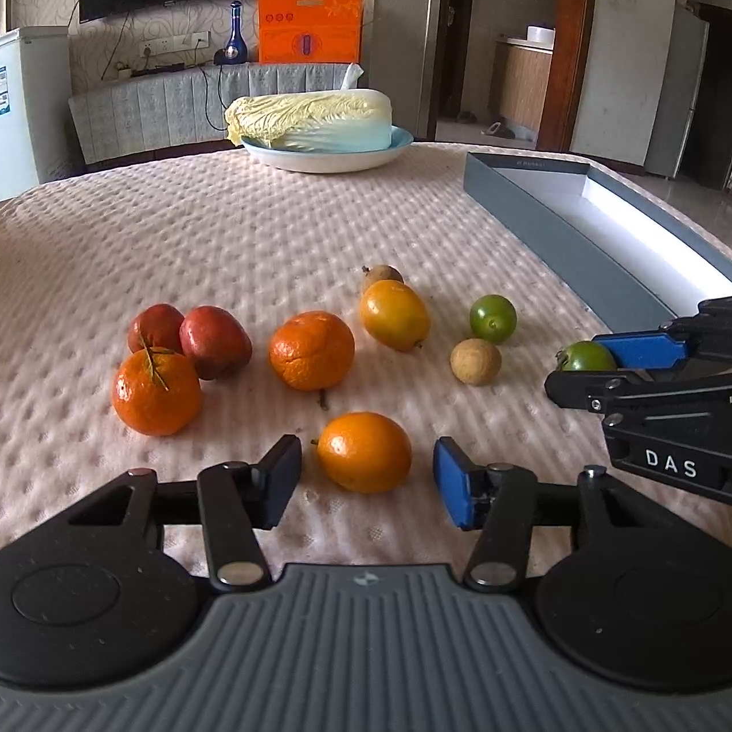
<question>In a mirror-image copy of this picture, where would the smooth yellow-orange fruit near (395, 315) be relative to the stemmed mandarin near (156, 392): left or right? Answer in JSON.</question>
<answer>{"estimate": "left"}</answer>
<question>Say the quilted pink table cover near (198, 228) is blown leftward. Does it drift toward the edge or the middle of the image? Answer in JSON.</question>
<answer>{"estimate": "the edge"}</answer>
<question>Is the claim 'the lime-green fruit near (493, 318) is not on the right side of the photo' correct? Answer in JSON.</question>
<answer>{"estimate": "no"}</answer>
